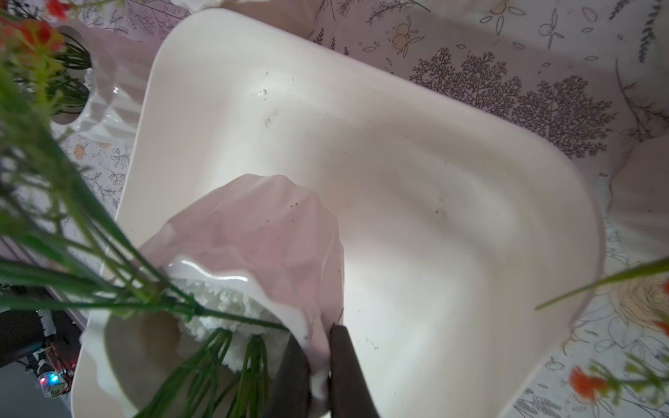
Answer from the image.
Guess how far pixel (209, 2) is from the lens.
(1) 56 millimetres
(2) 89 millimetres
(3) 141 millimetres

3

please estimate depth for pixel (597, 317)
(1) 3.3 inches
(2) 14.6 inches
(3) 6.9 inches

3

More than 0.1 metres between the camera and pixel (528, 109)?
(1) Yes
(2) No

1

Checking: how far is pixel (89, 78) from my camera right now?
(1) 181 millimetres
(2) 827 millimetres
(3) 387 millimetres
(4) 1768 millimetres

1

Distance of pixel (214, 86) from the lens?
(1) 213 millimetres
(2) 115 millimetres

1

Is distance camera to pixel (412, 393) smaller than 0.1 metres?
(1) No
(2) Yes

1

